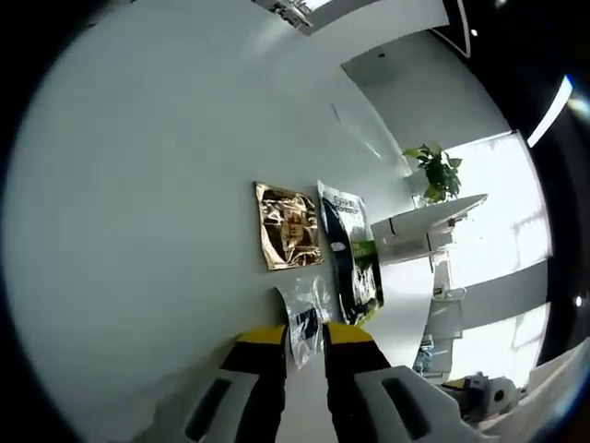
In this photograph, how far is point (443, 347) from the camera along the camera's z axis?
1638mm

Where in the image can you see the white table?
(138, 185)

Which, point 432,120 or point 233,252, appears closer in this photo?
point 233,252

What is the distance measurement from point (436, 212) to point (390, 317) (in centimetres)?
18.7

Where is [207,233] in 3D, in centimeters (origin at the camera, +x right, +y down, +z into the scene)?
(-5.5, 0.0, 10.1)

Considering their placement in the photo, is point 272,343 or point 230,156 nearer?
point 272,343

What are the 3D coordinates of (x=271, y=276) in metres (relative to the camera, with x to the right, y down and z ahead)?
(-0.022, 0.029, 0.128)

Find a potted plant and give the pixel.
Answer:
(433, 171)

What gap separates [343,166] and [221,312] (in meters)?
0.248

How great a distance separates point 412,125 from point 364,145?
7.778 ft

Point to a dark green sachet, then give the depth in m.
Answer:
[352, 254], 0.199 m

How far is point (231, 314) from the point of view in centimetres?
9.9

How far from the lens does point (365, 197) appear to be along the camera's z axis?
0.308 metres

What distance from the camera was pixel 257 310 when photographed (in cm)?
11.3

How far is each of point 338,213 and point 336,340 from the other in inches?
5.45

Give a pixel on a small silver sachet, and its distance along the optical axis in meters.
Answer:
(302, 318), 0.135 meters

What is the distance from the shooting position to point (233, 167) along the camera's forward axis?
0.124 metres

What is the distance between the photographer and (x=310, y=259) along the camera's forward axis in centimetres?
15.6

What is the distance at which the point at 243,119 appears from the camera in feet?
0.462

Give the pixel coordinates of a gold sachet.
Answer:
(288,238)

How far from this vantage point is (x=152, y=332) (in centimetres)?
6.2

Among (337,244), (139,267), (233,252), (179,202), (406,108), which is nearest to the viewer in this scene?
(139,267)
